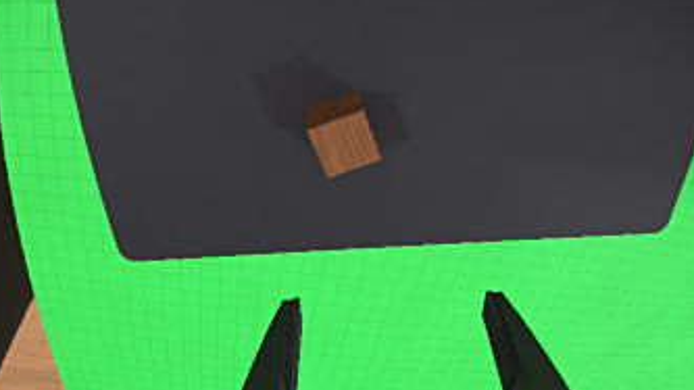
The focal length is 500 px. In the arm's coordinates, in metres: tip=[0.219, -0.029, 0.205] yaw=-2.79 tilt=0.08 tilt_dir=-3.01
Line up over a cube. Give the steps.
Cube: at (342, 134)
Going straight down, the gripper lands at: (353, 126)
Error right in the image ≈ -0.006 m
Error up in the image ≈ -0.004 m
Image right, in the arm's axes = (cos(yaw), sin(yaw)) = (cos(-2.79), sin(-2.79)) = (-0.939, -0.344)
Image up, in the arm's axes = (-sin(yaw), cos(yaw)) = (0.344, -0.939)
Move = error right * image right + error up * image up = -0.006 * (-0.939, -0.344) + (-0.004) * (0.344, -0.939) = (0.004, 0.006) m
Target = tip + move = (0.219, -0.029) + (0.004, 0.006) = (0.223, -0.023) m
Length of the move = sqrt(0.004^2 + 0.006^2) = 0.007 m
Lined up to begin with (within 0.02 m)? 0.007 < 0.02, so yes
